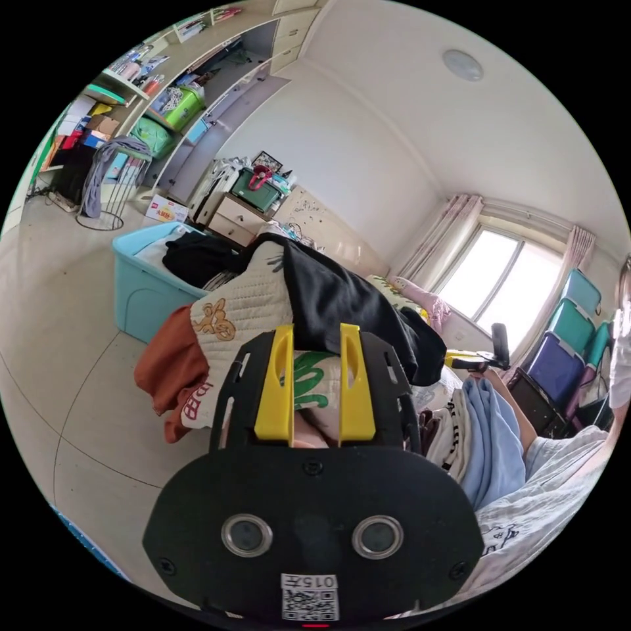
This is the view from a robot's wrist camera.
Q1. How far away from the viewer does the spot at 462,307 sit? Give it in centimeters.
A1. Estimated at 243.5 cm.

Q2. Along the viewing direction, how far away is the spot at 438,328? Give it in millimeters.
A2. Close to 2196 mm.

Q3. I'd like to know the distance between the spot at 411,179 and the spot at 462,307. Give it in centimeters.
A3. The distance is about 264.6 cm.

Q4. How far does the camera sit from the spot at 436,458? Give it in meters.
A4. Around 0.336 m.

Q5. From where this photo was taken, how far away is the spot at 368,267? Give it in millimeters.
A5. It's roughly 3474 mm from the lens.

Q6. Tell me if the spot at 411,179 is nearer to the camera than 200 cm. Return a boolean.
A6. false

